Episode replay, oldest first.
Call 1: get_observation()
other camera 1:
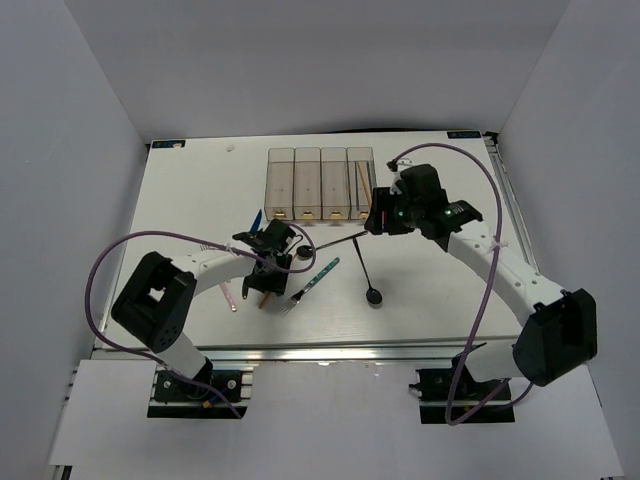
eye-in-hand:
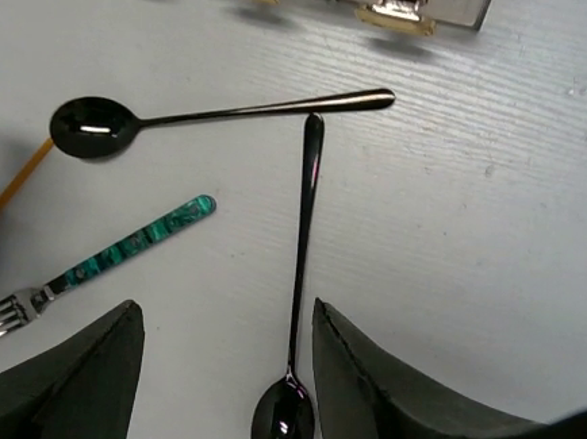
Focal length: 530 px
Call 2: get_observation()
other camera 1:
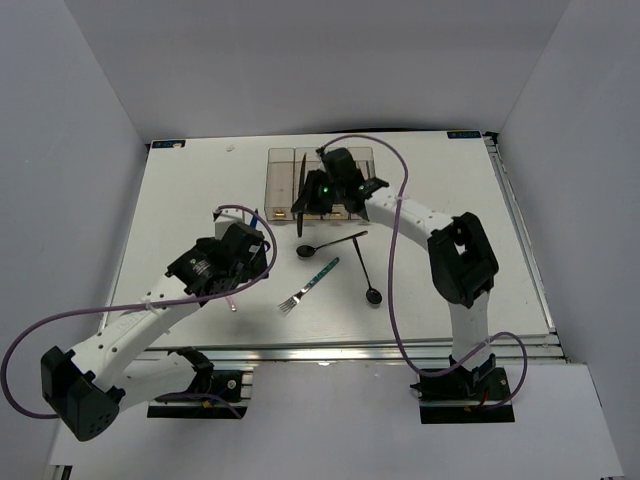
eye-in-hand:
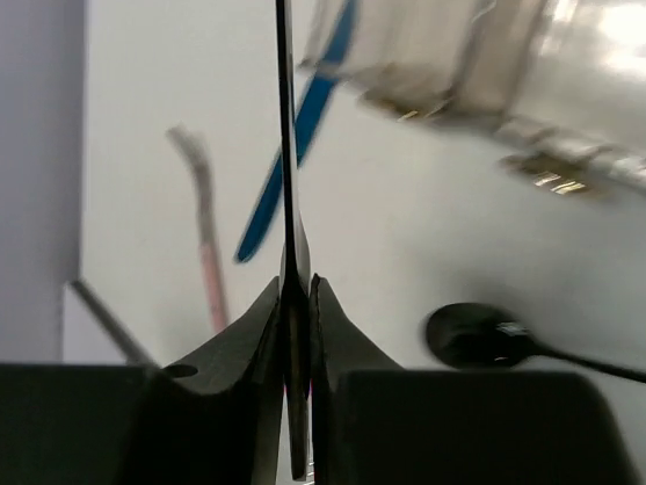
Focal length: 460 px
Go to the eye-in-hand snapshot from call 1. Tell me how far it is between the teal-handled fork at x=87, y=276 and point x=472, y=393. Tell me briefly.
Looks like 24.6 cm.
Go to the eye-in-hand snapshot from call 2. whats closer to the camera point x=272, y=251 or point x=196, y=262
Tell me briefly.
That's point x=272, y=251.
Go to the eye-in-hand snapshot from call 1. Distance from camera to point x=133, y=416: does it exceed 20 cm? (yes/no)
Yes
